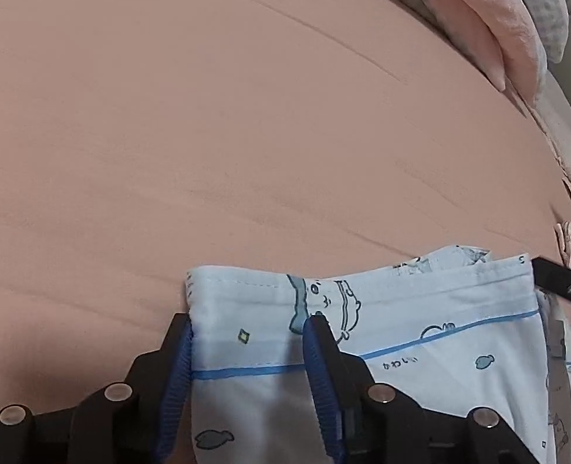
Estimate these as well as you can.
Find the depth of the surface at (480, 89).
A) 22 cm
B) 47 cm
B) 47 cm
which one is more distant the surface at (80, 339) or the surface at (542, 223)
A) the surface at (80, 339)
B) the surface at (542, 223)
B) the surface at (542, 223)
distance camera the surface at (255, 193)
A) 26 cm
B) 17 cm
B) 17 cm
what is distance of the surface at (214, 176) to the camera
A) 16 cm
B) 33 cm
A) 16 cm
